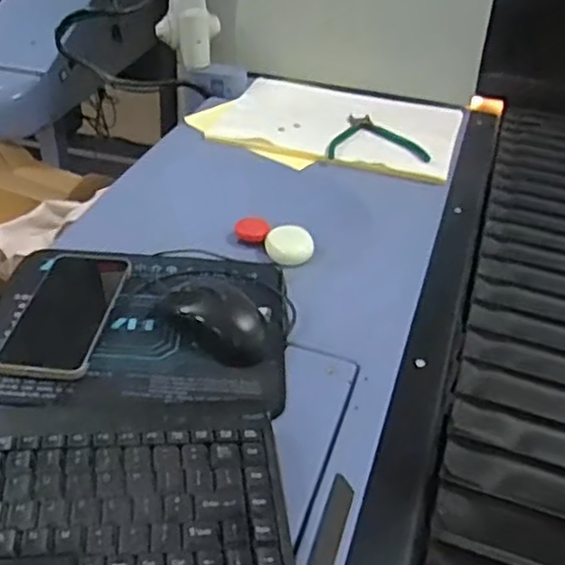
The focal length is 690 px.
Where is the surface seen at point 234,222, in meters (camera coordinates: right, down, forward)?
(-0.055, -0.067, 0.777)

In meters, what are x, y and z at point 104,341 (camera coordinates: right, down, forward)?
(-0.150, 0.050, 0.569)

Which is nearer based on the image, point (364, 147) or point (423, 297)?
point (423, 297)

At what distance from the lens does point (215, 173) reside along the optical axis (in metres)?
0.821

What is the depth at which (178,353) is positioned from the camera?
1.858 ft

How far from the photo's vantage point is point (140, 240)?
2.484 feet

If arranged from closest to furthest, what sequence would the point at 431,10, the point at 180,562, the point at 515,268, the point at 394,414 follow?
the point at 180,562 < the point at 394,414 < the point at 515,268 < the point at 431,10

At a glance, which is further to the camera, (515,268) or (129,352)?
(515,268)

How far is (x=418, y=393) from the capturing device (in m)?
0.557

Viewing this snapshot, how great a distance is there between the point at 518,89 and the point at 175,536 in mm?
1118

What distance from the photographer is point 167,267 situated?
25.78 inches

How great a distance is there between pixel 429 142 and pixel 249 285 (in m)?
0.389

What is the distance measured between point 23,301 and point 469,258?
1.448ft

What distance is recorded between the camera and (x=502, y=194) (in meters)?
0.834

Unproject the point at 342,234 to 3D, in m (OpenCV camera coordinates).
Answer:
(0.063, -0.052, 0.753)

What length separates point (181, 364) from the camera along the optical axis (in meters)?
0.556

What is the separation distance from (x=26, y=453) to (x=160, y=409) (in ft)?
0.315

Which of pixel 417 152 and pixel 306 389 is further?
pixel 417 152

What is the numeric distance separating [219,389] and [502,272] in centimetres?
33.1

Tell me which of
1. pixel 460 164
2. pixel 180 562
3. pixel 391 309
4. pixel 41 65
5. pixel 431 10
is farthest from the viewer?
pixel 41 65

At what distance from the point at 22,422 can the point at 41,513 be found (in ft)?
0.233

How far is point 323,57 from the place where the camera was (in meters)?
1.130

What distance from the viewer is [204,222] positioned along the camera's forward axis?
0.780m
